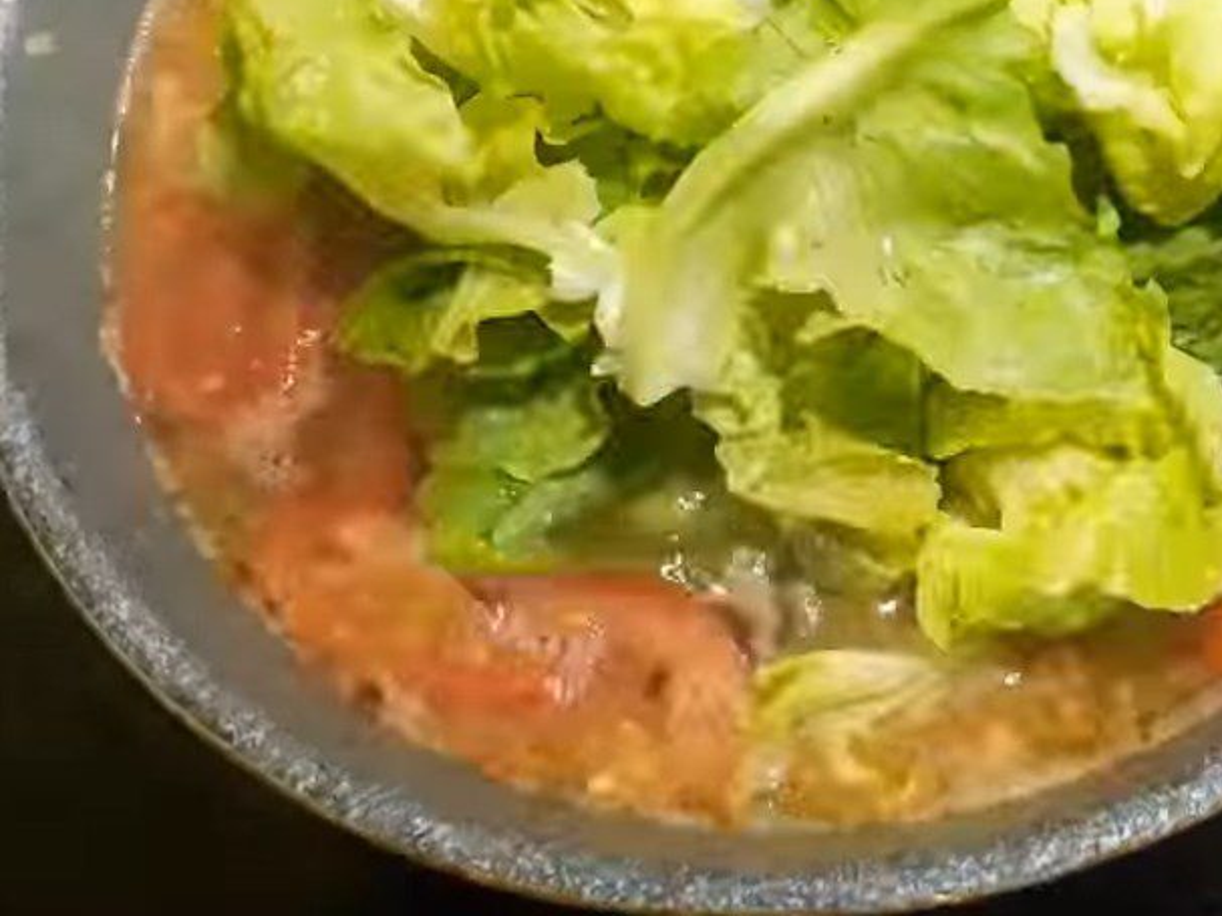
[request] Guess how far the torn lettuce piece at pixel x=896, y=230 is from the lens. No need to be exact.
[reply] The depth is 56 cm.
